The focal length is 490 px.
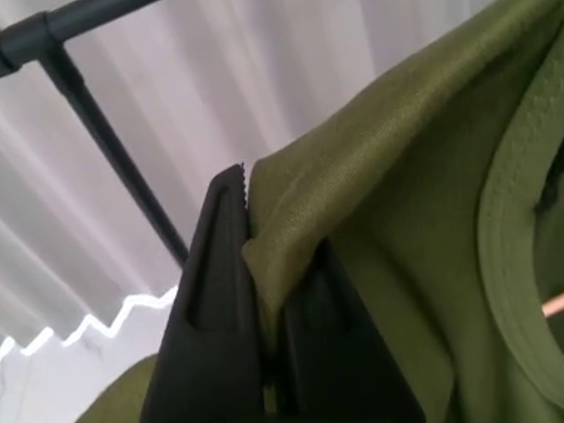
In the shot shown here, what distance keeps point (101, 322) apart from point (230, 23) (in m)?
1.106

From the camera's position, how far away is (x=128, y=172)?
0.474 metres

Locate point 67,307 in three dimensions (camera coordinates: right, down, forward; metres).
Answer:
(-0.708, 0.321, 1.513)

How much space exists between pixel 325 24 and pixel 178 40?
31.5 centimetres

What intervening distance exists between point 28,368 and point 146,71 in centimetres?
114.3

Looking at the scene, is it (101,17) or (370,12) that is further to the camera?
(370,12)

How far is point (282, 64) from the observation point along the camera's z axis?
3.540ft

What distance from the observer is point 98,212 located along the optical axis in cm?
127.9

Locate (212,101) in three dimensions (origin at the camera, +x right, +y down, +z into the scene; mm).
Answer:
(-164, -259, 1116)

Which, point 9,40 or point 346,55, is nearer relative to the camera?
point 9,40

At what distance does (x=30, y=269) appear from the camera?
1360mm

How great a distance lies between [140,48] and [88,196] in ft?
1.469

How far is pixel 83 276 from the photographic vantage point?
1.433 meters

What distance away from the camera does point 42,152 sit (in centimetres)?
111.0

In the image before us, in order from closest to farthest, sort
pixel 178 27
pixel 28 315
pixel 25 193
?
pixel 178 27 < pixel 25 193 < pixel 28 315

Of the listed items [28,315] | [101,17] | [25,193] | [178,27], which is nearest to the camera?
[101,17]

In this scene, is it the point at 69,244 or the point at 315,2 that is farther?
the point at 69,244

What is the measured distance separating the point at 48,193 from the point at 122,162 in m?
0.869

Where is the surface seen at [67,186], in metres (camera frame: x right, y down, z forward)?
(-0.563, -0.066, 1.196)

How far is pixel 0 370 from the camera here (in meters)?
1.575

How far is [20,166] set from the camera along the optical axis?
112.6cm

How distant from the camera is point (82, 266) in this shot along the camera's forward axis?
1.403 meters

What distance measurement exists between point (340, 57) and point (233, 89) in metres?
0.249
